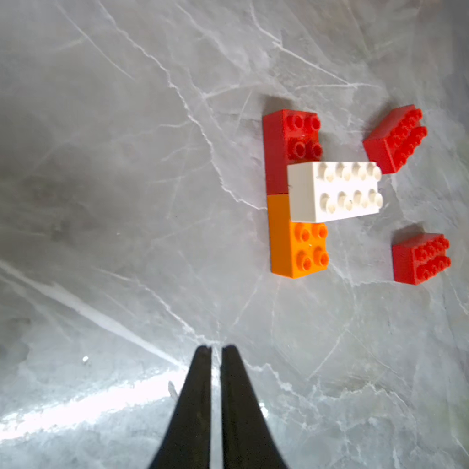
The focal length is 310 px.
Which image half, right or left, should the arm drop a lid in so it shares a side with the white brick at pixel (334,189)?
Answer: right
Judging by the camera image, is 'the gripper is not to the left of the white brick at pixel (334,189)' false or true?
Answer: false
